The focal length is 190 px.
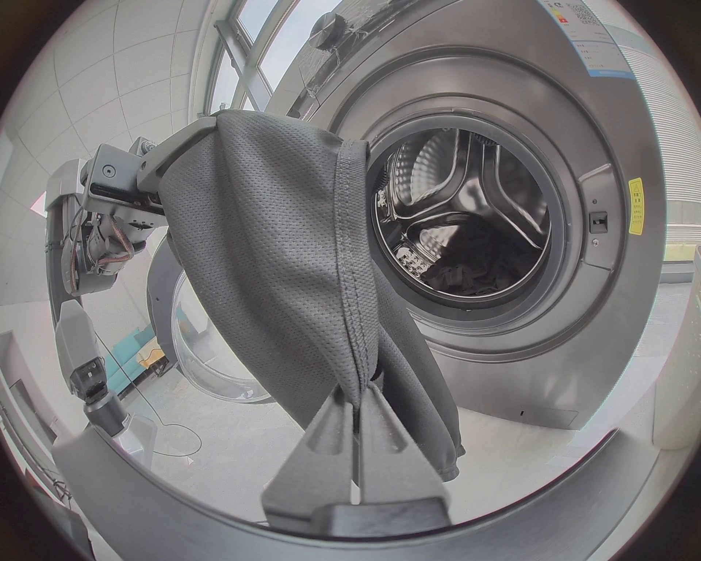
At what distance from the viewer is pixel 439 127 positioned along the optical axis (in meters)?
0.160

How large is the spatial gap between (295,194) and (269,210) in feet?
0.045

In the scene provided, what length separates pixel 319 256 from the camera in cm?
7.6

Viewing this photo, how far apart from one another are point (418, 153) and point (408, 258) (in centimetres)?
31.3

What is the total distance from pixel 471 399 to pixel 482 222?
436 mm

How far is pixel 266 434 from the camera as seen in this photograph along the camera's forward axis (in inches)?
22.75

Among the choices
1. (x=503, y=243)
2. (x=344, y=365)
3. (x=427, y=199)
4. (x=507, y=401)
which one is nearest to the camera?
(x=344, y=365)

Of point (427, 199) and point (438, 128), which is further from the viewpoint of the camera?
point (427, 199)

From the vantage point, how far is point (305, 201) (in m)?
0.080

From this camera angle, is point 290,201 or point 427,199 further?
point 427,199

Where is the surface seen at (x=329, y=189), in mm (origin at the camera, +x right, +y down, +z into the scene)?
(-9, -40, 78)

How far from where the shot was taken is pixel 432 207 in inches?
19.54

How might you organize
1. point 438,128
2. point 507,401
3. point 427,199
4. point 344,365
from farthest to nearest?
1. point 427,199
2. point 507,401
3. point 438,128
4. point 344,365

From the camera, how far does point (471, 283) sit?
372 mm

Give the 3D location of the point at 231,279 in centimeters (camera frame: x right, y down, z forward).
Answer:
(-6.2, 0.0, 8.9)

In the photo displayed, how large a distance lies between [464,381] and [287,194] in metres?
0.460

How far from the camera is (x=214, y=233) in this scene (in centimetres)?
8.4

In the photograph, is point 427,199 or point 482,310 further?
point 427,199

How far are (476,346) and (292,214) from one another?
13.68 inches

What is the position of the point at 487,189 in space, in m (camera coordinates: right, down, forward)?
(0.319, -0.212, 0.359)

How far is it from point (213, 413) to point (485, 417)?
3.648ft

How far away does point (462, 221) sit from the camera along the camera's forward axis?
455 mm

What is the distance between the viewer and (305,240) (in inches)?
3.02
